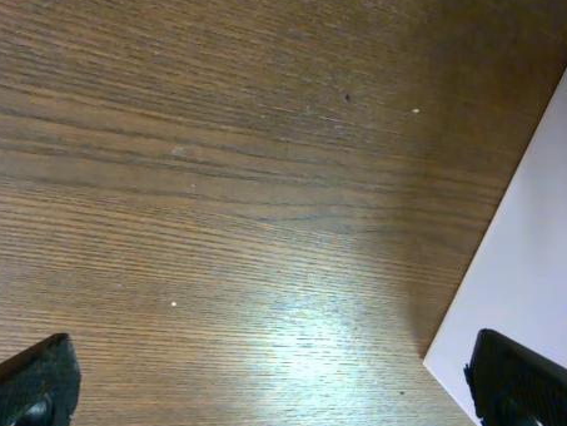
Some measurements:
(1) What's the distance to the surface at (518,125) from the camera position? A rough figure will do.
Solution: 194mm.
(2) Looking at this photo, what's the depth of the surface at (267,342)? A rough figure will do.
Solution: 196mm.
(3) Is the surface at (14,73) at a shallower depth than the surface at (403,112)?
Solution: Yes.
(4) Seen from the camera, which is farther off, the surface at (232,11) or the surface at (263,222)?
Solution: The surface at (263,222).
